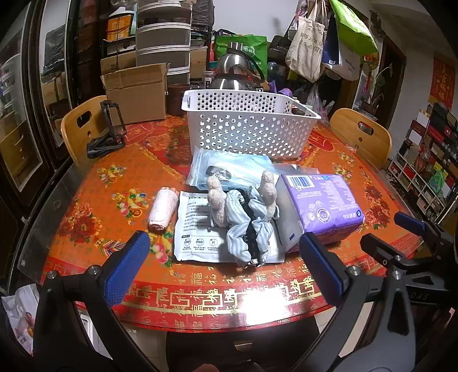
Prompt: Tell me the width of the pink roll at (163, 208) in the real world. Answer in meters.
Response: About 0.034m.

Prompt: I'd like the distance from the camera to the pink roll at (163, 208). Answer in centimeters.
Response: About 24.1cm.

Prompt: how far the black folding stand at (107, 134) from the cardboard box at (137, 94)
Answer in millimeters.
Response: About 176mm.

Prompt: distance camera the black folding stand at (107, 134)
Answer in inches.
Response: About 15.6in.

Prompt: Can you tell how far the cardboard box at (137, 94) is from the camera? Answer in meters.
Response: About 0.475m.

